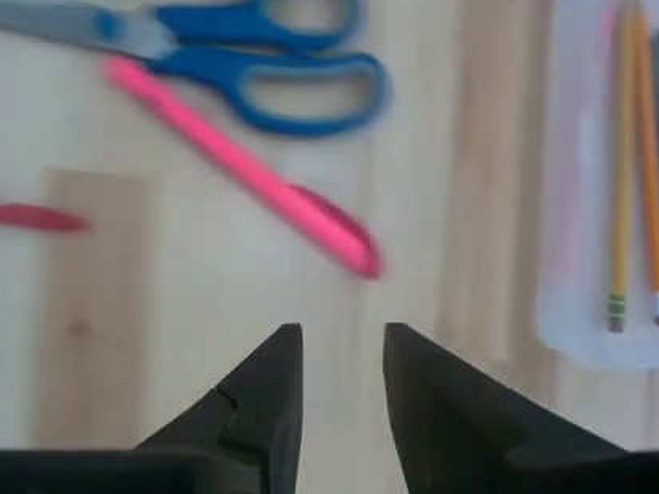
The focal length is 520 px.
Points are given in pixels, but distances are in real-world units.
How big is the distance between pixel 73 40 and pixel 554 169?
0.779 ft

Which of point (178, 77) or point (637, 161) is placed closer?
point (178, 77)

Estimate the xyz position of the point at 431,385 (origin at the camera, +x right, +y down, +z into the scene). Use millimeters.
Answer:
(15, 21, 79)

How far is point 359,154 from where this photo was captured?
0.24 meters

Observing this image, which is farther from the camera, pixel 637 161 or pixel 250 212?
pixel 637 161

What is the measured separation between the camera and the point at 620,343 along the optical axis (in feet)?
1.00

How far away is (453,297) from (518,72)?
0.403ft

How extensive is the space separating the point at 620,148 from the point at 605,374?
0.13m

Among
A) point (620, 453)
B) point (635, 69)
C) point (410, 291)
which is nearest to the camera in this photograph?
point (620, 453)

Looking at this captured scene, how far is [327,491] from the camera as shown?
9.01 inches

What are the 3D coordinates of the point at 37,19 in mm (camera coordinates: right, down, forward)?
(-104, -81, 177)

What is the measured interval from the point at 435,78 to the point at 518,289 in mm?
116

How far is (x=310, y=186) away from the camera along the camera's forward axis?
0.23 meters

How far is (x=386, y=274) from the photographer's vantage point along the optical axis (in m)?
0.24

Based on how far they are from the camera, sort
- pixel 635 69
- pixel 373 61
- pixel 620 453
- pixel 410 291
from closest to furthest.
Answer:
pixel 620 453 < pixel 373 61 < pixel 410 291 < pixel 635 69

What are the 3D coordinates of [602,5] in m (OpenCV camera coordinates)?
(0.151, -0.134, 0.298)

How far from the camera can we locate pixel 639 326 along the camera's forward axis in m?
0.31

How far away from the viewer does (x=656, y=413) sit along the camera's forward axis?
0.32 metres

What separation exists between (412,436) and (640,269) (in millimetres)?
278

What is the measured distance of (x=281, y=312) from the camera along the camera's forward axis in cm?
22.0

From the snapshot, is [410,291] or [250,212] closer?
[250,212]

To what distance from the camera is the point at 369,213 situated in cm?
23.8

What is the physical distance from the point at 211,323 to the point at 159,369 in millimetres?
27
